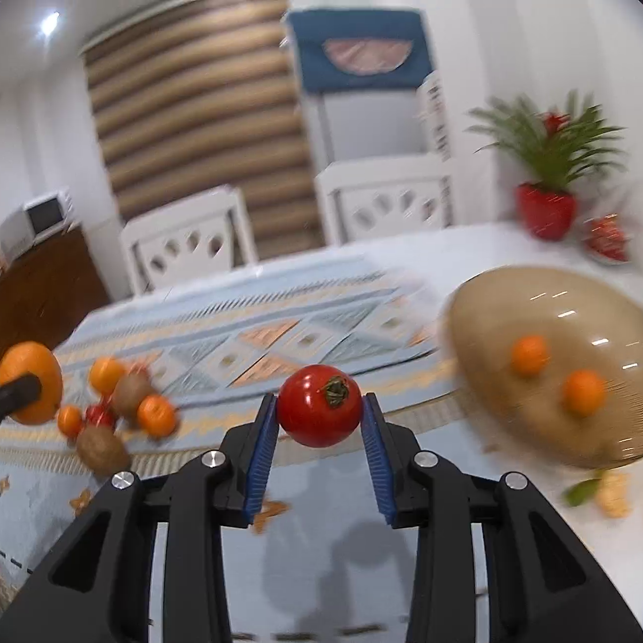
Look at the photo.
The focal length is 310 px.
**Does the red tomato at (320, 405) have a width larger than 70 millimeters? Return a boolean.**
False

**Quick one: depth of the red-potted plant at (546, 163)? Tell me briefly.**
Depth: 425 millimeters.

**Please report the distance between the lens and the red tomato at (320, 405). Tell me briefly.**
107 millimeters or so.

